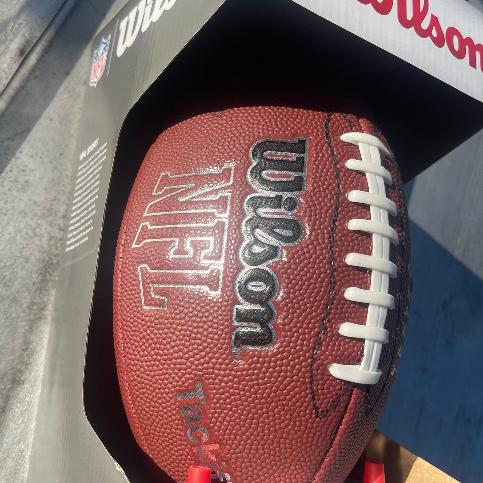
Q1. The white lace seen at 369,261 width in m? Return JSON.
A1. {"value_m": 0.027}

Q2. Could you estimate how far the football seen at 260,304 is from the camera in m? Return JSON.
A2. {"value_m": 0.410}

Q3. How far does the white lace seen at 369,261 extend at its longest in m? Return JSON.
A3. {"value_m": 0.135}

